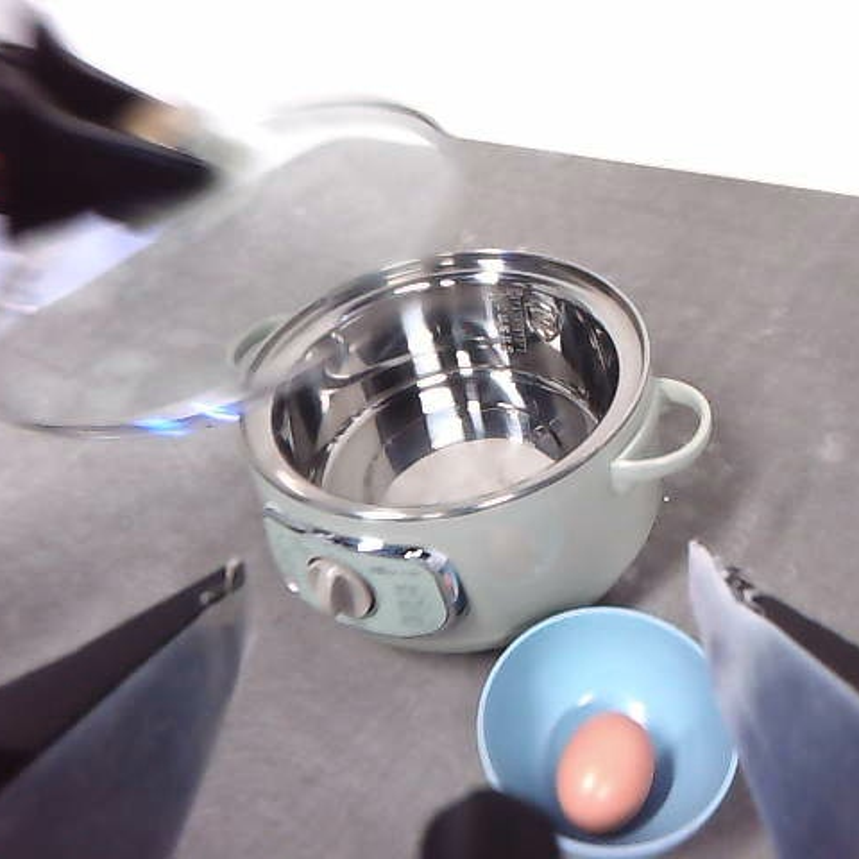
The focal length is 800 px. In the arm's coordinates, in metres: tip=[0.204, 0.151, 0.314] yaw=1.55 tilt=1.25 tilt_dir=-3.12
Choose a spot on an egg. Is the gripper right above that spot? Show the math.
Egg: at (605, 772)
Where the gripper would land: below the image
Gap right in the image ≈ 0.033 m
Gap up in the image ≈ 0.100 m
Image right, in the arm's axes = (cos(yaw), sin(yaw)) = (cos(1.55), sin(1.55)) = (0.021, 1.000)
Image up, in the arm's axes = (-sin(yaw), cos(yaw)) = (-1.000, 0.021)
Move = gap right × image right + gap up × image up = 0.033 × (0.021, 1.000) + 0.100 × (-1.000, 0.021) = (-0.099, 0.035) m
Goal = tip + move = (0.204, 0.151) + (-0.099, 0.035) = (0.105, 0.186) m
Distance to move = √((-0.099)² + 0.035²) = 0.105 m
Lined up (within 0.02 m)? 0.105 ≥ 0.02, so no
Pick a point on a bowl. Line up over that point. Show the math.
Bowl: at (557, 671)
Where the gripper would land: below the image
Gap right in the image ≈ 0.015 m
Gap up in the image ≈ 0.154 m
Image right, in the arm's axes = (cos(yaw), sin(yaw)) = (cos(1.55), sin(1.55)) = (0.021, 1.000)
Image up, in the arm's axes = (-sin(yaw), cos(yaw)) = (-1.000, 0.021)
Move = gap right × image right + gap up × image up = 0.015 × (0.021, 1.000) + 0.154 × (-1.000, 0.021) = (-0.154, 0.018) m
Goal = tip + move = (0.204, 0.151) + (-0.154, 0.018) = (0.050, 0.169) m
Distance to move = √((-0.154)² + 0.018²) = 0.155 m
Lined up before moving (within 0.02 m)? 0.155 ≥ 0.02, so no
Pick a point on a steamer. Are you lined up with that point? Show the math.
Steamer: at (464, 450)
Where the gripper would land: below the image
Gap right in the image ≈ -0.037 m
Gap up in the image ≈ 0.338 m
Image right, in the arm's axes = (cos(yaw), sin(yaw)) = (cos(1.55), sin(1.55)) = (0.021, 1.000)
Image up, in the arm's axes = (-sin(yaw), cos(yaw)) = (-1.000, 0.021)
Move = gap right × image right + gap up × image up = -0.037 × (0.021, 1.000) + 0.338 × (-1.000, 0.021) = (-0.339, -0.030) m
Goal = tip + move = (0.204, 0.151) + (-0.339, -0.030) = (-0.135, 0.121) m
Distance to move = √((-0.339)² + (-0.030)²) = 0.340 m
Lined up (within 0.02 m)? 0.340 ≥ 0.02, so no
